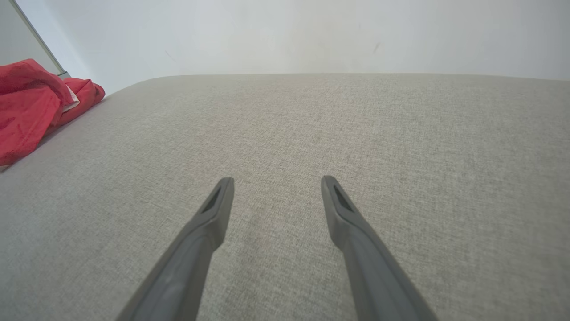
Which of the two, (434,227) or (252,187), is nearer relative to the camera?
(434,227)

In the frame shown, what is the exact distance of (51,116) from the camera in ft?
1.063

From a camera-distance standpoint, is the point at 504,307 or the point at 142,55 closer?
the point at 504,307

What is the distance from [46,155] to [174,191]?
264mm

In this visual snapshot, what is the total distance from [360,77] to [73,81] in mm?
510

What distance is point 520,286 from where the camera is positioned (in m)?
0.088

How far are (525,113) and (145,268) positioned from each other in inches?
11.84

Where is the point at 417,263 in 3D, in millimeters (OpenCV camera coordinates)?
(63, 41, 103)

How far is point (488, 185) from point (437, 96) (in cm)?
11.8

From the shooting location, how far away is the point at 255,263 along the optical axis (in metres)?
0.118

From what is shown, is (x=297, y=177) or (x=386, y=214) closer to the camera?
(x=386, y=214)

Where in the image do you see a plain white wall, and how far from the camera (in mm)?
[285, 31], 465 mm

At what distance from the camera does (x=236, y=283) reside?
11.3cm

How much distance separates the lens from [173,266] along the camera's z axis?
2.56 inches

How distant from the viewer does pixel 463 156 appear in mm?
143

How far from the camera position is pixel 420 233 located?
0.113 meters

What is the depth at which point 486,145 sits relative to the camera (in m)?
0.147

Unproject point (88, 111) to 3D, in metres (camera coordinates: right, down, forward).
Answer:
(-0.366, -0.123, 0.389)
